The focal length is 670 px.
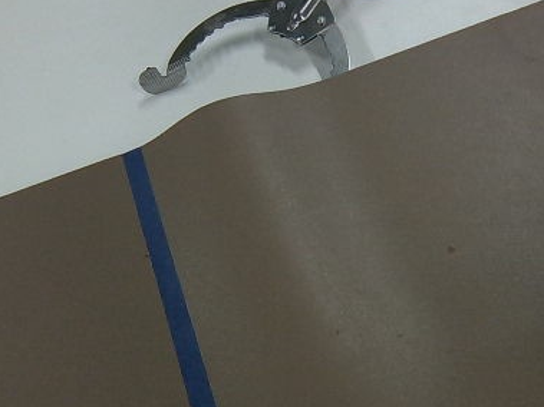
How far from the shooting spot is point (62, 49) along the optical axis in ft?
1.831

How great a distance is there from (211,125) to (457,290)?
0.148 metres

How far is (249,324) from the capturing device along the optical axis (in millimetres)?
284

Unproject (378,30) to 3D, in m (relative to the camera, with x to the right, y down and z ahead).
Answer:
(0.080, -0.130, 0.510)

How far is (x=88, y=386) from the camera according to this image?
0.284m

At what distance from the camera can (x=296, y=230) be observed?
11.98 inches

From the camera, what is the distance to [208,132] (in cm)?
34.1

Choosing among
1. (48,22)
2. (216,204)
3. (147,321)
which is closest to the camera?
(147,321)

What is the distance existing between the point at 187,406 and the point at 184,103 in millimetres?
281

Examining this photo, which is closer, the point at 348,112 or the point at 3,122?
the point at 348,112

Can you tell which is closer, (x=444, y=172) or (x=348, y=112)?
(x=444, y=172)

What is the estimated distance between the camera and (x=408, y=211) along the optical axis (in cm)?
29.9

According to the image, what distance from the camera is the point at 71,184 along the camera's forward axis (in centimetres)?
34.5

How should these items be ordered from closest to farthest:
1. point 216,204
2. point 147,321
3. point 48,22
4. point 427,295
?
point 427,295, point 147,321, point 216,204, point 48,22

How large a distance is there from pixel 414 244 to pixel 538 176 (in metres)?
0.066

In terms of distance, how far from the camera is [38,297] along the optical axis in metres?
0.313

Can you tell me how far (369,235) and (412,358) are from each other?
2.39 inches

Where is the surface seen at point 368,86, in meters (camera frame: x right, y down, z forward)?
(0.049, -0.059, 0.342)

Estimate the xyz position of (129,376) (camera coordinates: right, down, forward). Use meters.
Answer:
(-0.060, 0.073, 0.283)

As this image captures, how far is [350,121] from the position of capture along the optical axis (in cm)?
33.3

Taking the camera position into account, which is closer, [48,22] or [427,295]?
[427,295]

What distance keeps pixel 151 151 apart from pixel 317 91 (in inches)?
3.51

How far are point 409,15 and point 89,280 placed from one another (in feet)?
1.076
